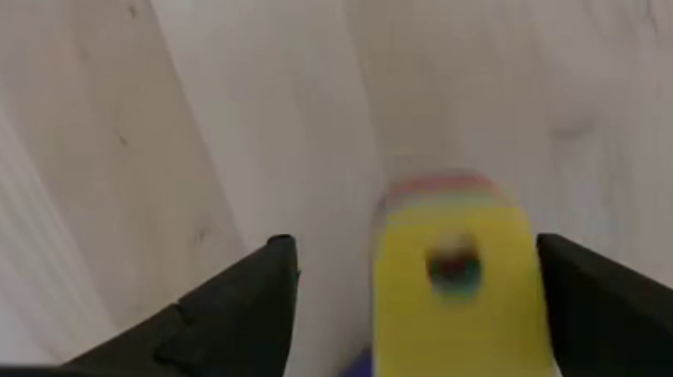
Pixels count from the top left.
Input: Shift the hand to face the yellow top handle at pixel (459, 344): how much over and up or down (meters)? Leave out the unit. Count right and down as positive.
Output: [0.005, 0.002]
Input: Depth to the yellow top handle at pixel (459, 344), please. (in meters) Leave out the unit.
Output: 0.087
